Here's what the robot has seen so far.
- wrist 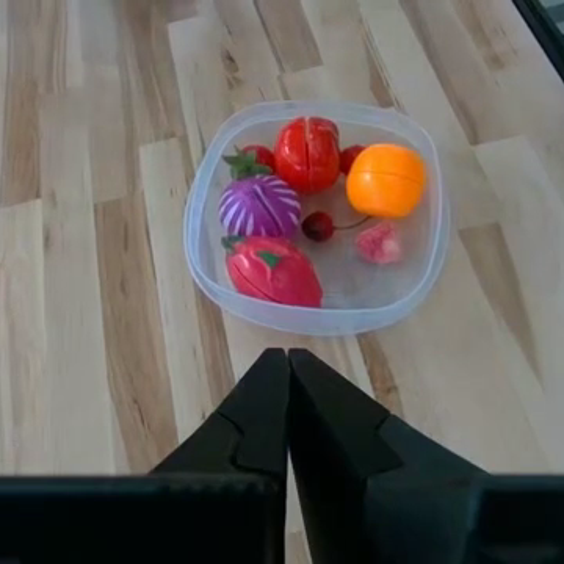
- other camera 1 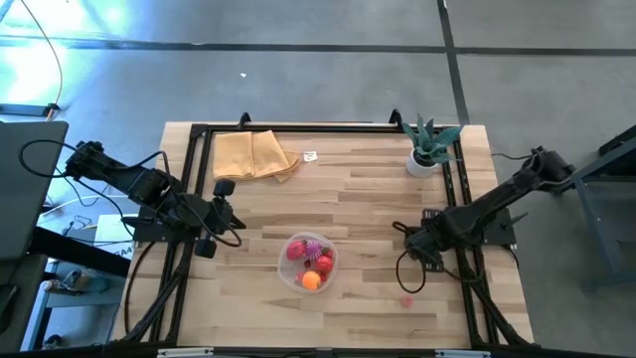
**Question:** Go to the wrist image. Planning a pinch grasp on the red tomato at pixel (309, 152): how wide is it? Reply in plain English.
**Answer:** My estimate is 5 cm.

